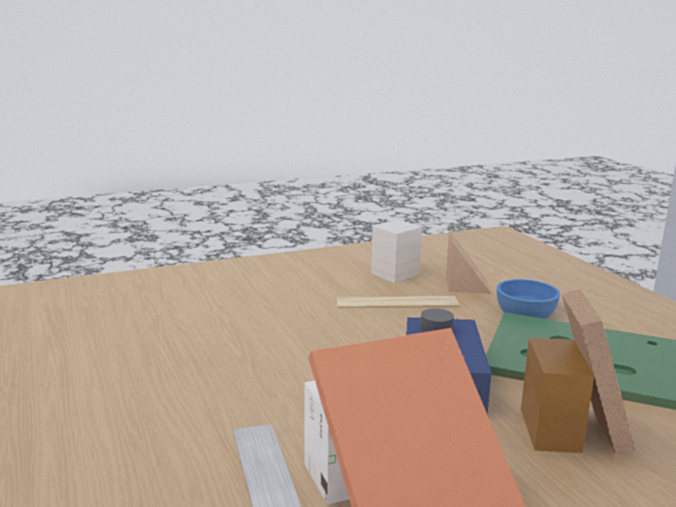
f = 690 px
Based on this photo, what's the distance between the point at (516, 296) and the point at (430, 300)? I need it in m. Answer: 0.12 meters
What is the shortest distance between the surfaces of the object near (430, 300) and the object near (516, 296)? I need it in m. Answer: 0.05 meters
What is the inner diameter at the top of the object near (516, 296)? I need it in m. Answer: 0.07 meters
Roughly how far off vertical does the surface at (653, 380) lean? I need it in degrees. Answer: 90°
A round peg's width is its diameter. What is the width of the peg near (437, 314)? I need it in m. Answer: 0.03 meters
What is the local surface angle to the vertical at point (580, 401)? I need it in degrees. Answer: 0°
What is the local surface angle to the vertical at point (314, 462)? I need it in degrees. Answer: 0°
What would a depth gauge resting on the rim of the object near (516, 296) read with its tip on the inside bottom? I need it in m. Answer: 0.02 meters
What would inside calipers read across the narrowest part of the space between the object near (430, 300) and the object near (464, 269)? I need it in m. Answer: 0.02 meters
